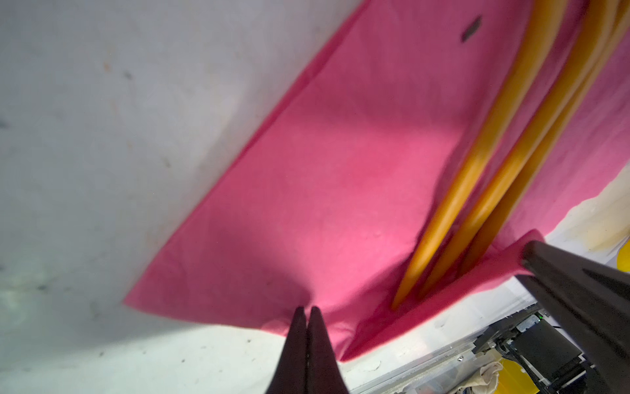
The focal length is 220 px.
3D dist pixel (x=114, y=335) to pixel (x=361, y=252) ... 8.3 cm
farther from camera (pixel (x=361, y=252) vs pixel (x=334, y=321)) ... Pixel (x=334, y=321)
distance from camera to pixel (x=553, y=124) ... 7.9 cm
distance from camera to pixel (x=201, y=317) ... 7.2 cm
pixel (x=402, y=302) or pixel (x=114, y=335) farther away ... Pixel (x=402, y=302)
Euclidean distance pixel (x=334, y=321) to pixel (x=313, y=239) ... 5.8 cm
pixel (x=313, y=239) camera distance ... 7.1 cm
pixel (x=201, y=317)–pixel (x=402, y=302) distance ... 9.3 cm
